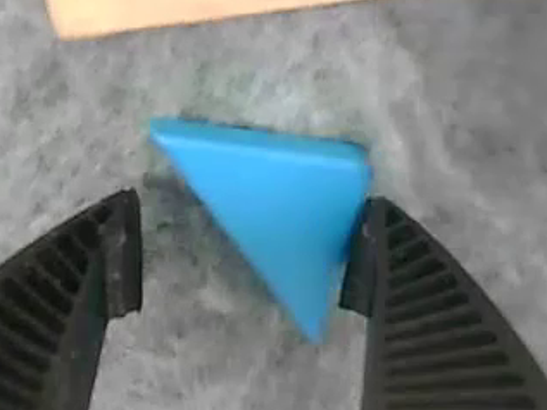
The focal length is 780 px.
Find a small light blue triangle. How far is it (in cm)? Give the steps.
Pixel: (275, 205)
Edges: (230, 240), (353, 143)
Size in pixels = sqrt((353 - 230)^2 + (240 - 143)^2) = 157 px
True size: about 2.4 cm
Depth = focal length * true size / size in pixels = 780 * 2.4 / 157 = 11.9 cm
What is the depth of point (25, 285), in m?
0.101
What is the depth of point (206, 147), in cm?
11.5
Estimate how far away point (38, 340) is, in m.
0.094
